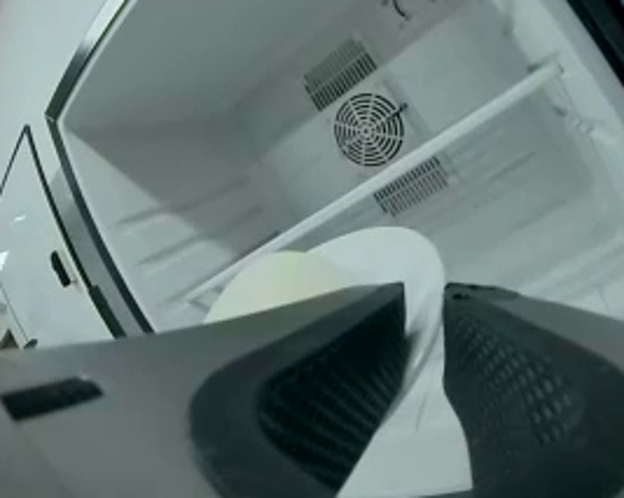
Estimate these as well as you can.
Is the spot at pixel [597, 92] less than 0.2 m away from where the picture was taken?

Yes

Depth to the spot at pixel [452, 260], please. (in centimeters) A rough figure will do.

39 cm

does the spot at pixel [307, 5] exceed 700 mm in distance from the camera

No

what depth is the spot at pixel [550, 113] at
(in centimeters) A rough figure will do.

26 cm

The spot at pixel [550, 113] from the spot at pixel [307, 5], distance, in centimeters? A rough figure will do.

26 cm

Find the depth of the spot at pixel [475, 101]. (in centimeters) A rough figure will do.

29 cm

